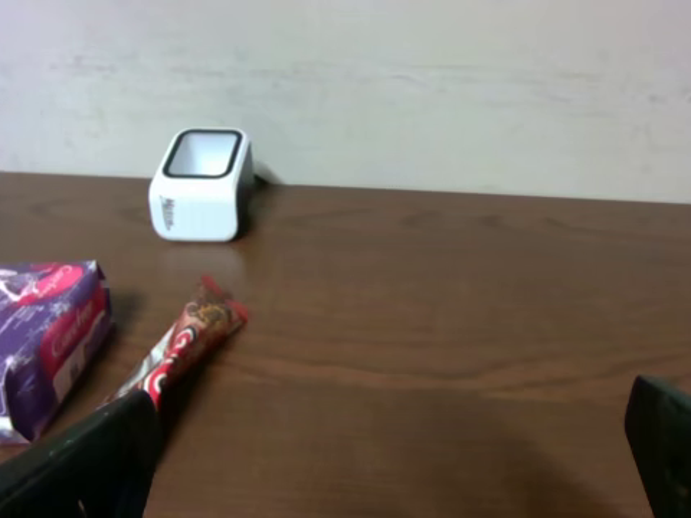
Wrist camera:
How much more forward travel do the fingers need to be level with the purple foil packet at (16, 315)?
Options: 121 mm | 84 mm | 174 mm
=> 174 mm
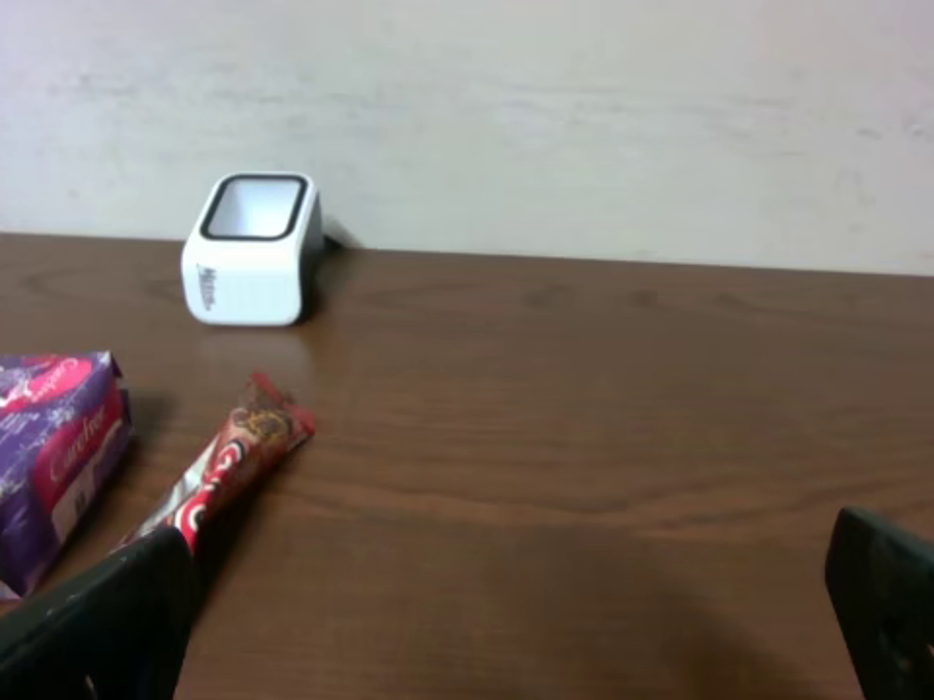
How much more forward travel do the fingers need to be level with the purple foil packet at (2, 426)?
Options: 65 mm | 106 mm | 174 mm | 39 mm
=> 174 mm
